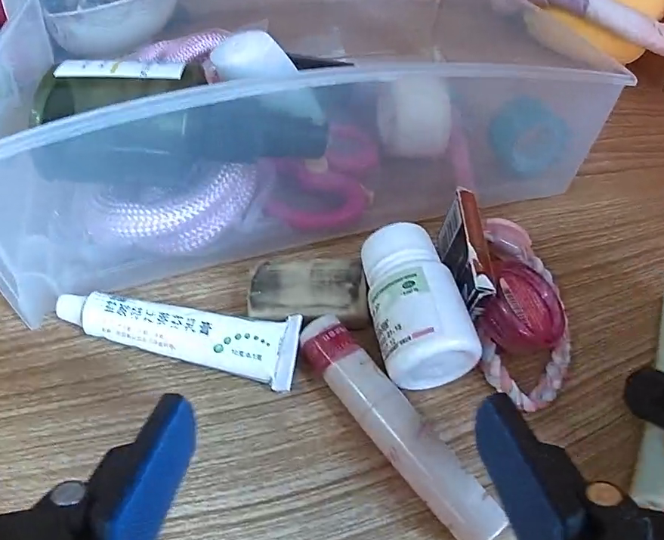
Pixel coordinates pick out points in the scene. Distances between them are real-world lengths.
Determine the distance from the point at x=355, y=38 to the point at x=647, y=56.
roughly 12.0 in
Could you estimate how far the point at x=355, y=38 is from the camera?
roughly 10.8 in
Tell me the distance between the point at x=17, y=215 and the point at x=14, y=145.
roughly 1.0 in
